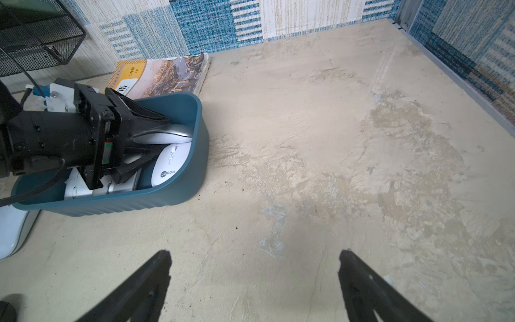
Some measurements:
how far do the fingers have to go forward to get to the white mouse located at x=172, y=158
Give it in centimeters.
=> 16.5
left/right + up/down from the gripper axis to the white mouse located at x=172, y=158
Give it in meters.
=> left 0.117 / down 0.024
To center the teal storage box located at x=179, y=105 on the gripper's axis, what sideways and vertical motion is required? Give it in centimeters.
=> left 12.4 / up 2.9
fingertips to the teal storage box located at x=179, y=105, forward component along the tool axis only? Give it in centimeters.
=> 23.6
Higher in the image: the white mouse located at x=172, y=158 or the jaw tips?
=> the white mouse located at x=172, y=158
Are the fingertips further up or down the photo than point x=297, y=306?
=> up
